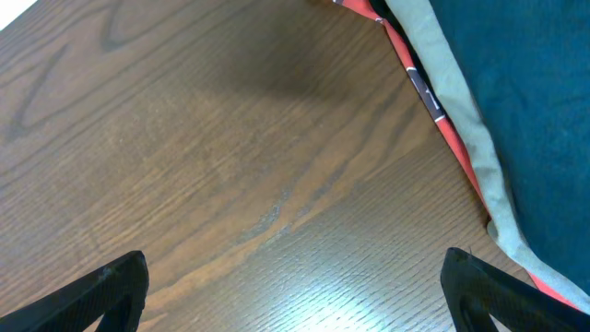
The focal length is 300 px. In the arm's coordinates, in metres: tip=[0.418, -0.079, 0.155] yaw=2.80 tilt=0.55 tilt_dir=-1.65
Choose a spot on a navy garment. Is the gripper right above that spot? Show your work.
Navy garment: pixel (519, 41)
Going straight down, the gripper lands at: (323, 223)
Error right in the picture ≈ 0.129 m
Error up in the picture ≈ 0.123 m
Picture right, in the arm's axes = (cos(yaw), sin(yaw)) = (cos(2.80), sin(2.80)) = (-0.942, 0.335)
Picture up, in the arm's axes = (-sin(yaw), cos(yaw)) = (-0.335, -0.942)
Move = error right * picture right + error up * picture up = 0.129 * (-0.942, 0.335) + 0.123 * (-0.335, -0.942) = (-0.163, -0.073) m
Goal = tip + move = (0.418, -0.079) + (-0.163, -0.073) = (0.255, -0.152) m
Distance to move = sqrt((-0.163)^2 + (-0.073)^2) = 0.179 m
Lined up (within 0.02 m)? 0.179 >= 0.02, so no
